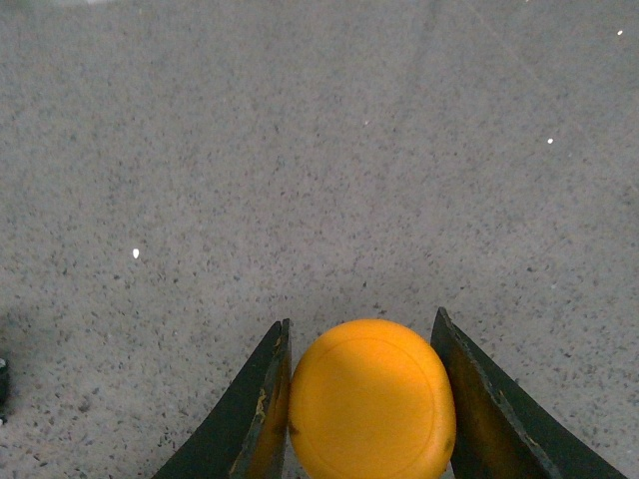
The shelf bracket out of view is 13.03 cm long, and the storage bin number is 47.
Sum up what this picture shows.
A gripper with dark fingers has a round orange object between them, above a grey speckled surface.
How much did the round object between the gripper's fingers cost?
Can't tell from the photo.
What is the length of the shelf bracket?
13.03 cm
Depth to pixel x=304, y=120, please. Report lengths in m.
0.287 meters
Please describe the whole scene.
A round, bright orange object sits between two dark gripper fingers at the bottom of the view. Behind it is a grey, speckled surface with a few small bright spots. Part of a dark object shows at the left edge.
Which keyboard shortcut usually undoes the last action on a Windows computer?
Ctrl+Z
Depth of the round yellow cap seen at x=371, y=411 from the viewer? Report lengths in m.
0.078 meters
